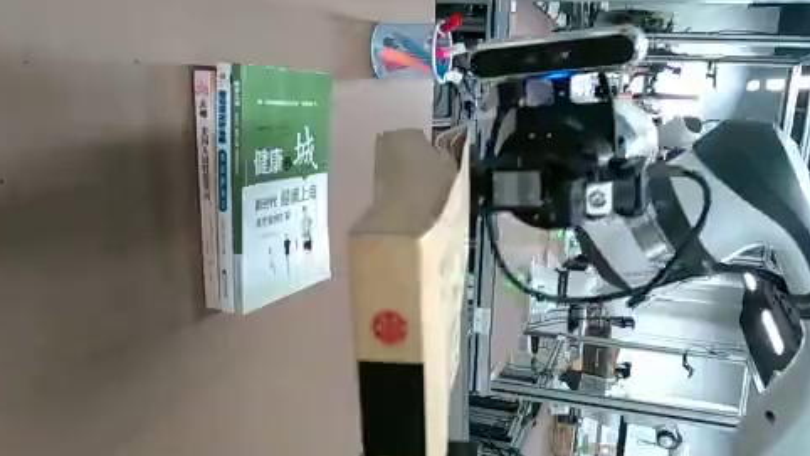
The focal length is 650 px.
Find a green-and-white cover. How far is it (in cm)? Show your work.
Pixel: (279, 152)
Edge pixels: (281, 68), (281, 296)
Size in pixels = 296 − 68 = 228 px
Actual size ≈ 23.5 cm
Depth = focal length × actual size / size in pixels = 650 × 23.5 / 228 = 67.0 cm
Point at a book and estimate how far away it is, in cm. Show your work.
Pixel: (202, 76)
Edge pixels: (203, 67), (209, 306)
Size in pixels = √((209 − 203)² + (306 − 67)²) = 239 px
Actual size ≈ 22.7 cm
Depth = focal length × actual size / size in pixels = 650 × 22.7 / 239 = 61.7 cm
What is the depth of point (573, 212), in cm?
39.9
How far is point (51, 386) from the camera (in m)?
0.48
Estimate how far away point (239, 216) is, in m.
0.61
